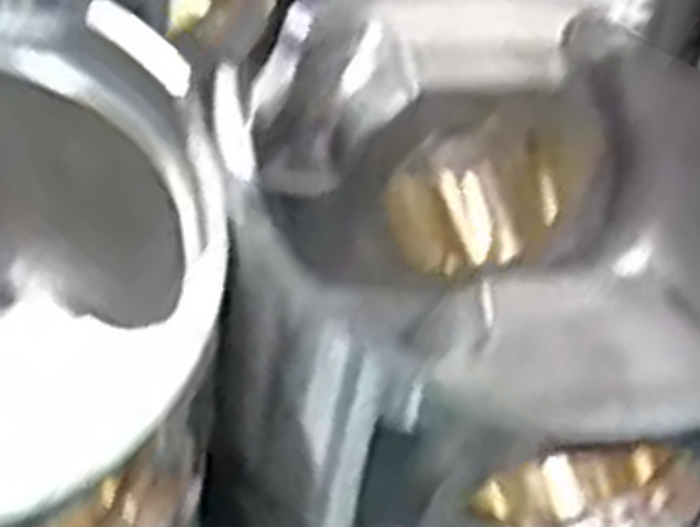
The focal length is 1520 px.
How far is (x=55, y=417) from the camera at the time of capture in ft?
0.748

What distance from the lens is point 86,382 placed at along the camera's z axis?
0.761ft

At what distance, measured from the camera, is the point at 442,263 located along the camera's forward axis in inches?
12.53

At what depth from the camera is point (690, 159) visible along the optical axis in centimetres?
31.9

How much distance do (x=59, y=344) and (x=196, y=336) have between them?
0.022 meters

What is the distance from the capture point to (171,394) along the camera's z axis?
9.13 inches

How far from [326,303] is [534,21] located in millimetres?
71

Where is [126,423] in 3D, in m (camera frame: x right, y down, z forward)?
(-0.034, 0.024, 0.229)

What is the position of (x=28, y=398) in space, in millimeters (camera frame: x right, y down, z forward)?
(-49, 21, 229)

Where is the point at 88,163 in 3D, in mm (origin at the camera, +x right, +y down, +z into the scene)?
(-49, -19, 285)

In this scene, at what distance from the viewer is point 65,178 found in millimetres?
286

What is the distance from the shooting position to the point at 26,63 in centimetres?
27.9

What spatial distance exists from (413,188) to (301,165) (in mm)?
36

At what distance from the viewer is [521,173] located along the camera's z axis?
1.024ft

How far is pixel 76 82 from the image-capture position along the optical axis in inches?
10.89
